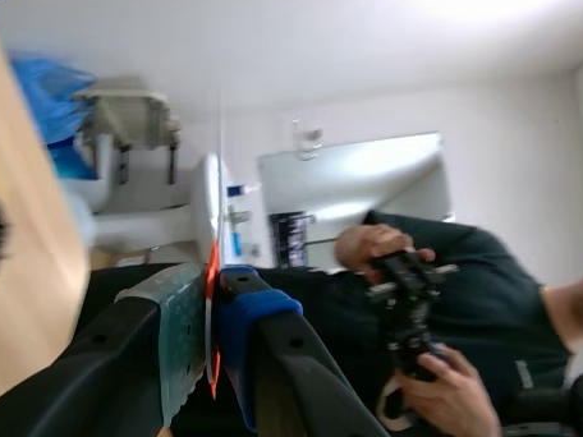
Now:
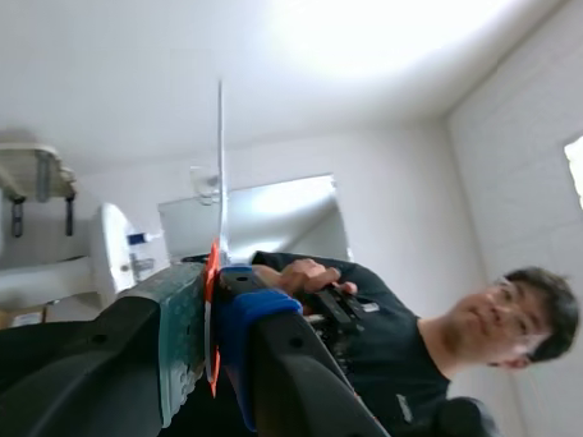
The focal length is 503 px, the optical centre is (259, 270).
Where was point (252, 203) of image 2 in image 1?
[351, 160]
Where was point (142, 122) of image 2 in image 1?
[250, 71]
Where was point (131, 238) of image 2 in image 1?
[229, 189]
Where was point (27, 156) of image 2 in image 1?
[137, 104]
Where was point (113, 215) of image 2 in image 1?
[214, 166]
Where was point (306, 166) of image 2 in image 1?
[412, 122]
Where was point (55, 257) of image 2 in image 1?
[156, 205]
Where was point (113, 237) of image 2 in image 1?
[213, 187]
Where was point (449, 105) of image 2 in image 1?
[582, 57]
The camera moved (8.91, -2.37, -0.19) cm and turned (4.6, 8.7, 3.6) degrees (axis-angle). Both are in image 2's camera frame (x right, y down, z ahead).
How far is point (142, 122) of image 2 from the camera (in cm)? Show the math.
Same point in image 1: (250, 71)
Lens distortion: small
Corrected for the turn = (250, 71) rotated by (-4.6, -8.7, -3.6) degrees = (163, 117)
Shift in x = 163 - 142 = 21 px
Pixels from centre = 163 - 259 = -96 px
Depth = (focal length × move right - pixels from centre × move ahead) / shift = (503 × 8.91 - (-96) × (-0.19)) / 21 = (4481.73 - 18.24) / 21 = 4463.49 / 21 = 212.5 cm
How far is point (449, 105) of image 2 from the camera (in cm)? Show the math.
Same point in image 1: (582, 57)
Lens distortion: too large to triangulate
Depth ≈ 250.4 cm
